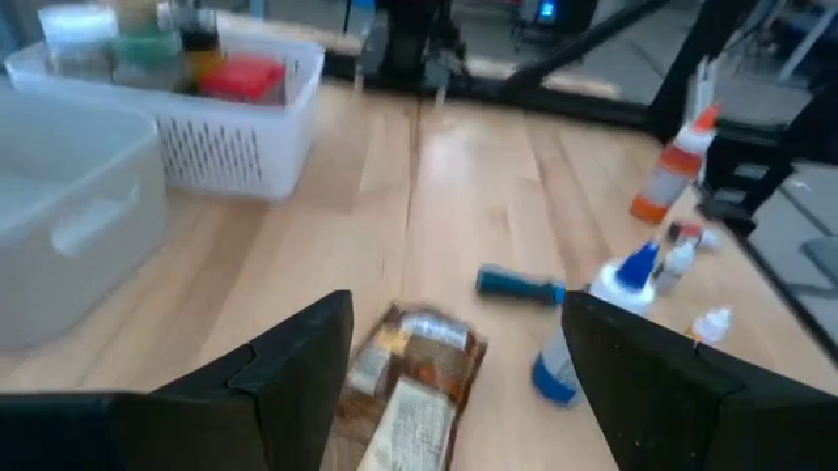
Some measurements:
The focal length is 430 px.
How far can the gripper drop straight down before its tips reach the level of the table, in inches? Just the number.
5.8
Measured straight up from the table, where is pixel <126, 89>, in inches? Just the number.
3.4
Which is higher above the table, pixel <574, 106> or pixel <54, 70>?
pixel <54, 70>
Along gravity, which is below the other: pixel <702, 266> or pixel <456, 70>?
pixel <702, 266>
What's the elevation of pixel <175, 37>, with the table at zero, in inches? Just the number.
4.3
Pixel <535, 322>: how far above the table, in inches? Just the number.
0.0
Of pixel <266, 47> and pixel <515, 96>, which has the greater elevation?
pixel <266, 47>
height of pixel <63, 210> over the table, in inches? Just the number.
2.9
